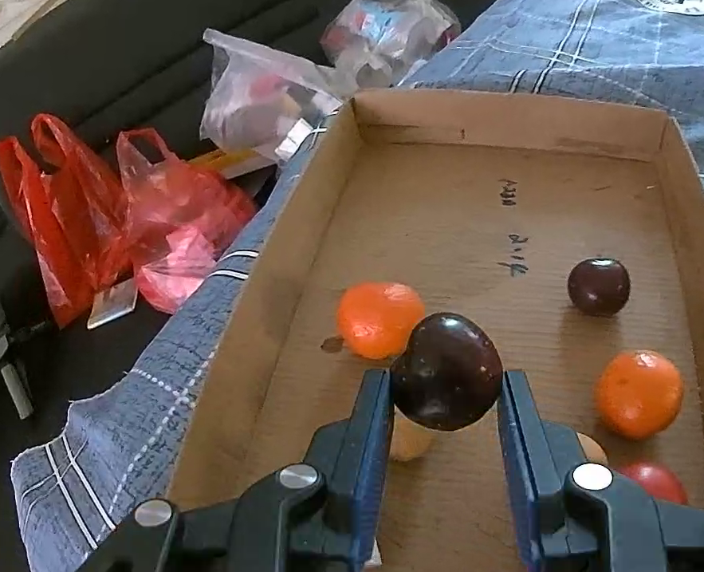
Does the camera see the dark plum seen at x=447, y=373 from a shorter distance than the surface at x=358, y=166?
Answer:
yes
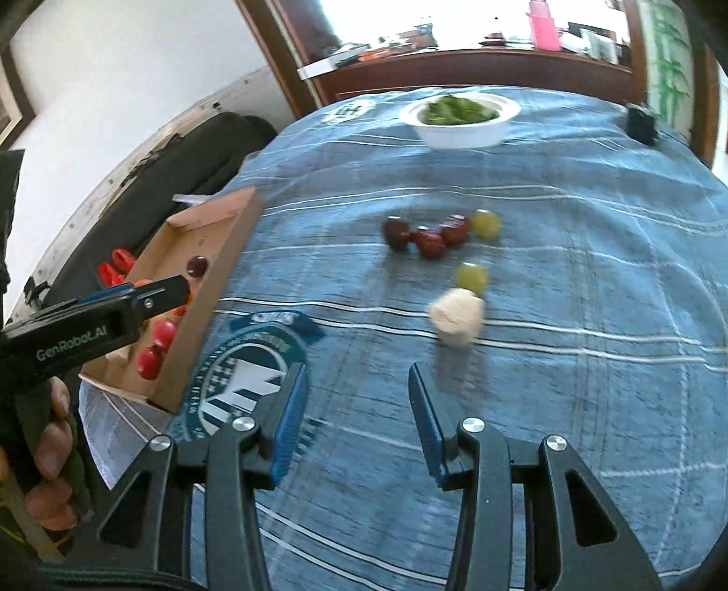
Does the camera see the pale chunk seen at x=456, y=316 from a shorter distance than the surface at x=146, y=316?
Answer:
no
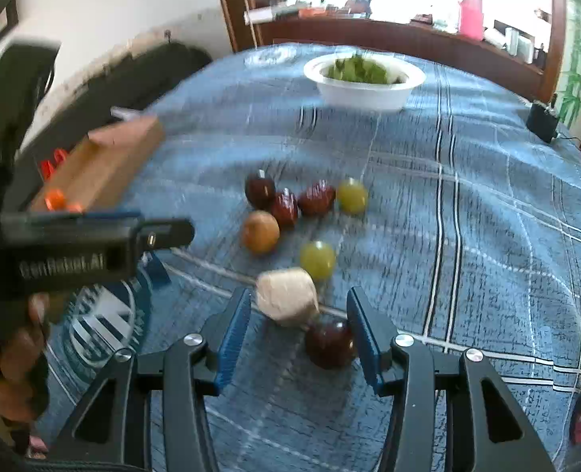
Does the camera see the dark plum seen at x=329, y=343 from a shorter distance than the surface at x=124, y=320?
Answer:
yes
